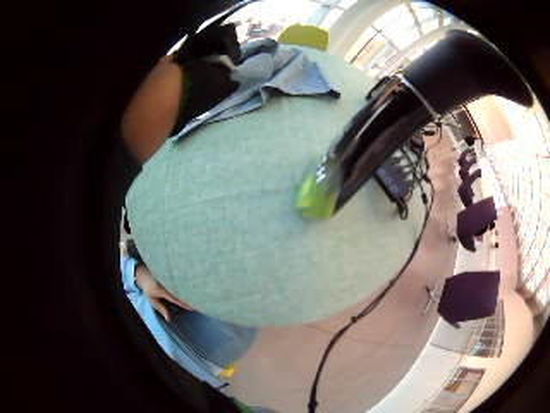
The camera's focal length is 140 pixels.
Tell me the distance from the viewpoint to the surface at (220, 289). approximately 12.4 centimeters
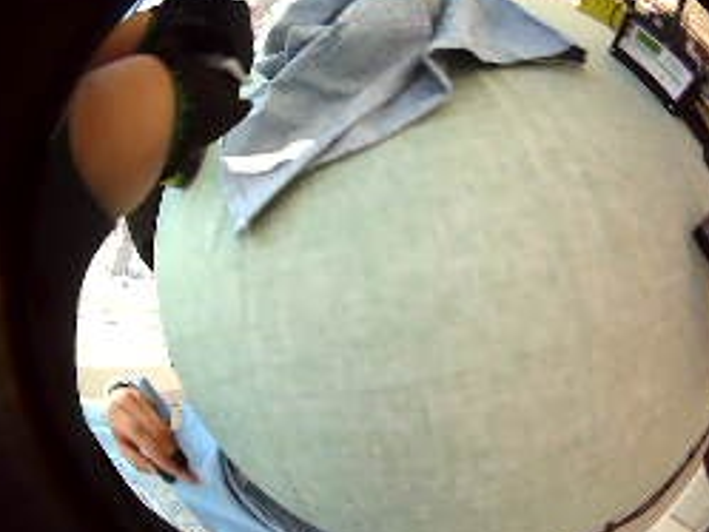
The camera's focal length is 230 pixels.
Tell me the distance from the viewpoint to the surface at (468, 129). approximately 12.6 centimeters
